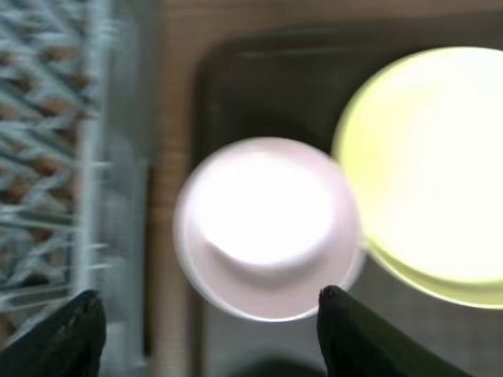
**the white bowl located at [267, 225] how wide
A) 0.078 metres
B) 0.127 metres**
B) 0.127 metres

